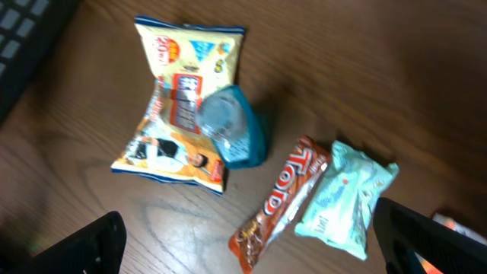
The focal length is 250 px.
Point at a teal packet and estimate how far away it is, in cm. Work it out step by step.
Location: (355, 180)
Opposite edges: (329, 245), (364, 154)
Apparent size = sqrt((364 - 329)^2 + (245 - 154)^2) = 97 px
Physical size ≈ 11.3 cm
Depth = focal length * physical size / apparent size = 250 * 11.3 / 97 = 29.1 cm
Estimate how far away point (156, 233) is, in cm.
33.3
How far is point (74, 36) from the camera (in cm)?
38.3
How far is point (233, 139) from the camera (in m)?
0.19
